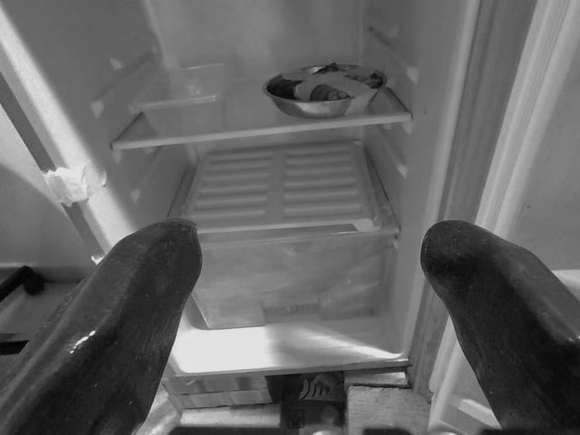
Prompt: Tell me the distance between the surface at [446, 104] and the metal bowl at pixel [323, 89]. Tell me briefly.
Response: 0.170m or so.

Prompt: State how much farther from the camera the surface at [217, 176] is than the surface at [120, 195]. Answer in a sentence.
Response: My estimate is 0.201m.

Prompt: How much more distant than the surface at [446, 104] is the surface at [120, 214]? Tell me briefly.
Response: Around 0.133m, I think.

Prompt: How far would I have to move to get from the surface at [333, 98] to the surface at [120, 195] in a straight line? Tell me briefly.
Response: Straight line: 0.303m.

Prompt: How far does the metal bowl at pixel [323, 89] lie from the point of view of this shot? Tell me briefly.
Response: Around 0.471m.

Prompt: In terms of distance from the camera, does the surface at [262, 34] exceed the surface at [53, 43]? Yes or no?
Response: Yes

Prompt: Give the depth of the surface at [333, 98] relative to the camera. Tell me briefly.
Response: 0.447m, roughly.

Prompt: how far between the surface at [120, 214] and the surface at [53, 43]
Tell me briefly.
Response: Close to 0.207m.

